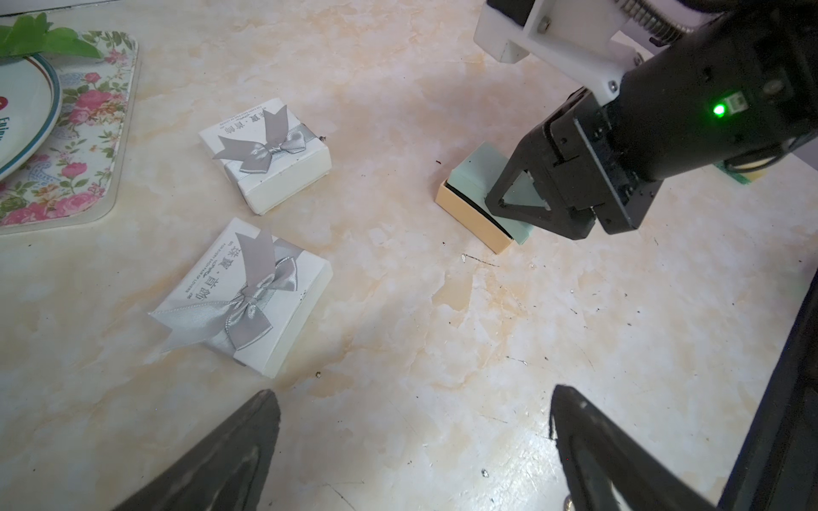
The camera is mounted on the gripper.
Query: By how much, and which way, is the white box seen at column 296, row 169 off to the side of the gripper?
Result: left 94 millimeters
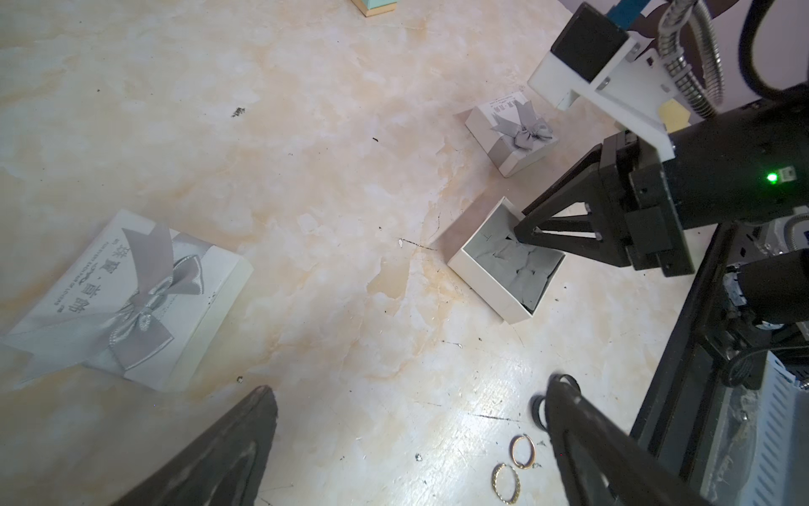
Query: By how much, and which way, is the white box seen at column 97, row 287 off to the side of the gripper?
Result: left 162 millimeters
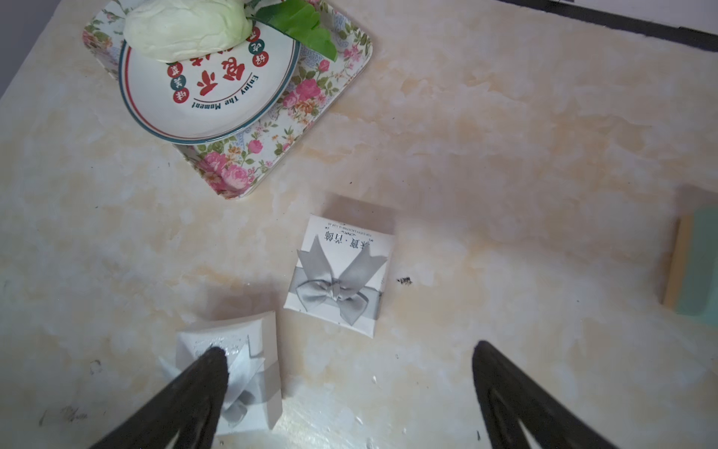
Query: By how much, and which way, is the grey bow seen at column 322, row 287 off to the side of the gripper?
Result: left 22 millimeters
